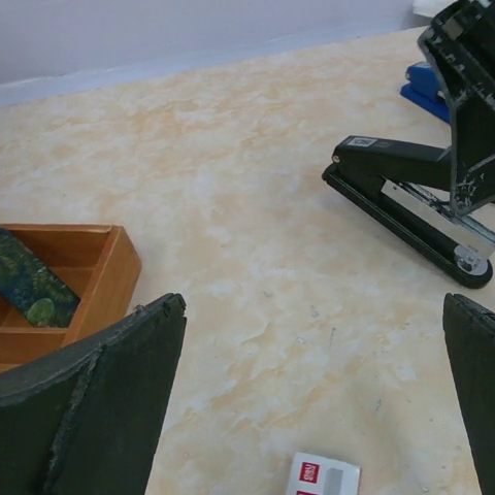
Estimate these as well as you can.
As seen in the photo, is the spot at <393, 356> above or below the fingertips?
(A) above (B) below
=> (B)
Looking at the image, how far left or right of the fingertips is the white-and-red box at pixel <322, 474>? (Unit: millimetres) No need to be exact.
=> Right by 6 millimetres
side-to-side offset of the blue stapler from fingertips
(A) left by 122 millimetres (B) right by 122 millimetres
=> (B)
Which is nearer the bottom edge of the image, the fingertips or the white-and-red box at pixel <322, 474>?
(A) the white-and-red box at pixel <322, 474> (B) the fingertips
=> (A)
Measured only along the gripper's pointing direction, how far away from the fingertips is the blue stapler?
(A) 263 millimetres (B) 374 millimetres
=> (B)
